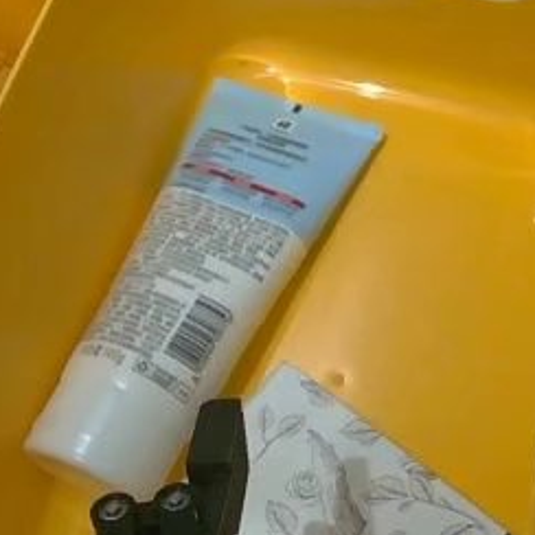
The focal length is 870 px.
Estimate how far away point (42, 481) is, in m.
0.296
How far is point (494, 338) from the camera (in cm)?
33.5
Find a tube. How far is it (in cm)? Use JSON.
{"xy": [266, 167], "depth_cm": 34.0}
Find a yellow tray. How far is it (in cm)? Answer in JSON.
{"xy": [518, 266], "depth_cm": 34.7}
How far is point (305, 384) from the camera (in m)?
0.315
